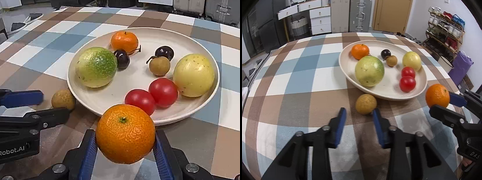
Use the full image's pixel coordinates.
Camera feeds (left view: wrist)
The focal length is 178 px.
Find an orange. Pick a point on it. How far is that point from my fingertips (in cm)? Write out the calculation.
Where the fingertips would meet: at (126, 140), depth ~ 12.9 cm
Orange: at (126, 133), depth ~ 11.1 cm
Ahead = object depth - fingertip depth = 11.1 - 12.9 = -1.8 cm
Right of the fingertips ~ 0.0 cm
Down from the fingertips ~ -1.0 cm
Straight-line distance = sqrt(ahead**2 + right**2 + down**2) = sqrt((-1.8)**2 + 0.0**2 + (-1.0)**2) = 2.1 cm
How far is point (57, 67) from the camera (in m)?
0.308
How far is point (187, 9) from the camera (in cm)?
168.2
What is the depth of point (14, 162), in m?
0.176
